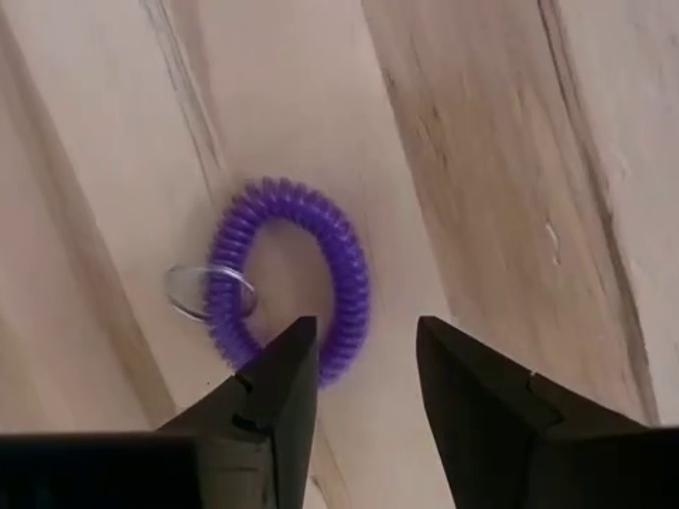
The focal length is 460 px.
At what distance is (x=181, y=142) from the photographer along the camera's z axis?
0.404ft

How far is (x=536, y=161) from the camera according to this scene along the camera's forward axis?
4.39 inches

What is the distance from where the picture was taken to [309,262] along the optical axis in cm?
12.5

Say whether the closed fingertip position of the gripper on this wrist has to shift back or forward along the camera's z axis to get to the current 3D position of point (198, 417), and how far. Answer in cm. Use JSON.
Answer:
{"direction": "back", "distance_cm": 4.9}

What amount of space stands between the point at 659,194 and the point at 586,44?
39mm

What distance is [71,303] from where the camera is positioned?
0.14 metres

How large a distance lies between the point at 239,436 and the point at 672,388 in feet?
0.39

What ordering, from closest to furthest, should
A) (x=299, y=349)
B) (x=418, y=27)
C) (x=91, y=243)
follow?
(x=299, y=349), (x=418, y=27), (x=91, y=243)

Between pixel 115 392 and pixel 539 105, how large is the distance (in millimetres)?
150

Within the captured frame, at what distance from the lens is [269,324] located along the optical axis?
13.2 cm

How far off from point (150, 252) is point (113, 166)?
0.03 metres

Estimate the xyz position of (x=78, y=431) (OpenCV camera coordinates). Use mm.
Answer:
(-90, 61, 154)

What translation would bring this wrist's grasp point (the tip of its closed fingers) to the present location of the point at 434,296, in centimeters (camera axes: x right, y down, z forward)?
(1.7, -0.8, 1.5)

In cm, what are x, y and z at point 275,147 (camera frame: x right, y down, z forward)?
(-1.7, -2.8, 12.0)

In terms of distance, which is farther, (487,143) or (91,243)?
(91,243)

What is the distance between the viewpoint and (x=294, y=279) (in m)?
0.13

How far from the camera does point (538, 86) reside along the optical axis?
10.7 cm

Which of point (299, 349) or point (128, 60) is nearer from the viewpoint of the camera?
point (299, 349)

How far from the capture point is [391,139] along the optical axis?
0.12 meters

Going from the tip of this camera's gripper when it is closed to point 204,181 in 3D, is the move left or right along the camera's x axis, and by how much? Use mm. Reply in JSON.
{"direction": "left", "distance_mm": 45}

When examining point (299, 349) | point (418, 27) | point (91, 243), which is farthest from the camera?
point (91, 243)

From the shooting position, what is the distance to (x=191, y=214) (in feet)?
0.42

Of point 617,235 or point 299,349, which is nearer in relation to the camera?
point 299,349

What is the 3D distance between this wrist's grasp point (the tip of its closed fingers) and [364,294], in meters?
0.01

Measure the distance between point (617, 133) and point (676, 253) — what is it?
0.109ft

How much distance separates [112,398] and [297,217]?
0.09 m

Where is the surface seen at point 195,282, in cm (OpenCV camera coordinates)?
(-4.2, 0.8, 13.4)
